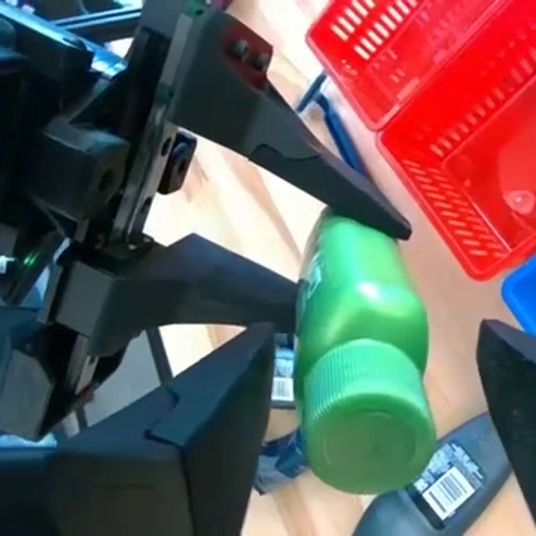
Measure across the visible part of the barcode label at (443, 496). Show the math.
Real span ≈ 2.3 cm
Edge pixels: (431, 508), (465, 479)
Apparent span = √((465 − 431)² + (508 − 479)²) = 45 px
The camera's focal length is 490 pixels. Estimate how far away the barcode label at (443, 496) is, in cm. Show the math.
Distance = focal length × real span / apparent span = 490 × 2.3 / 45 = 25.0 cm
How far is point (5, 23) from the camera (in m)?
0.107
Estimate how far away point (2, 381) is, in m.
0.144
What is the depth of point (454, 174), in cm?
31.3
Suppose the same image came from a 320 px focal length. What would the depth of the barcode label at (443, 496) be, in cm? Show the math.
Distance = focal length × real span / apparent span = 320 × 2.3 / 45 = 16.4 cm
